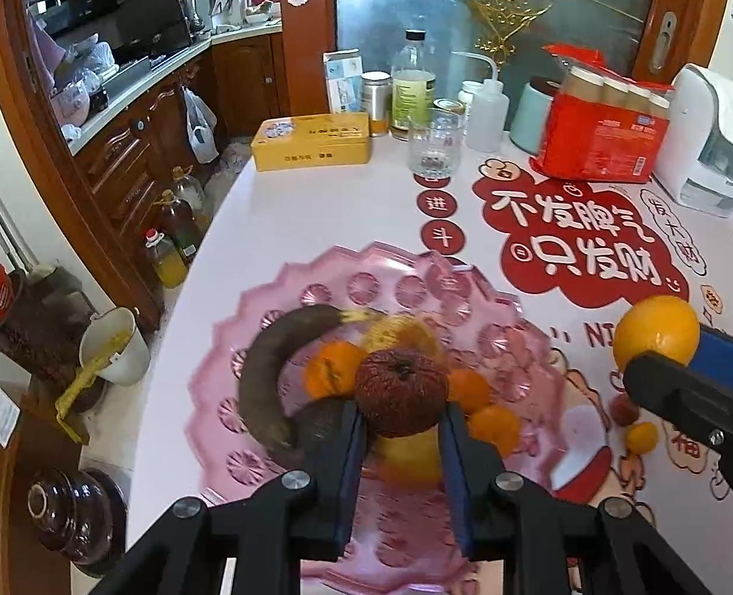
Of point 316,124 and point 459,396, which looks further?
point 316,124

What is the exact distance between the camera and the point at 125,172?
1087mm

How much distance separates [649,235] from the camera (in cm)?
45.0

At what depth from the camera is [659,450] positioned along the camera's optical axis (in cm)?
25.0

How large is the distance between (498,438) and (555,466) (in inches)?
1.79

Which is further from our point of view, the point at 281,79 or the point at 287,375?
the point at 281,79

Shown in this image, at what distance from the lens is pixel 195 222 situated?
56.07 inches

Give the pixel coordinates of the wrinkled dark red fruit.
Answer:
(399, 392)

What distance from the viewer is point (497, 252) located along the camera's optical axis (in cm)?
41.6

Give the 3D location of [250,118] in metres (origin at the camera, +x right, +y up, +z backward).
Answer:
(-0.715, 1.081, -1.920)

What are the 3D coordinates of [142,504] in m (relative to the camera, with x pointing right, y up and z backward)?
(-0.209, -0.181, -0.242)

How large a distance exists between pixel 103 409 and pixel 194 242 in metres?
0.766

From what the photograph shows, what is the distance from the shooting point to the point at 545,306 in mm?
365

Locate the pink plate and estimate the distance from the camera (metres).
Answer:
(255,323), 0.295 metres

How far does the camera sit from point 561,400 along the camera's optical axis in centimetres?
22.8

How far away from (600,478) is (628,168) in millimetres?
553

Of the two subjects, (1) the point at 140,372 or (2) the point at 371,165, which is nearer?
(2) the point at 371,165

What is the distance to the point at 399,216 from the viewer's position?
1.503 ft

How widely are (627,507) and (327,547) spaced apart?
0.068m
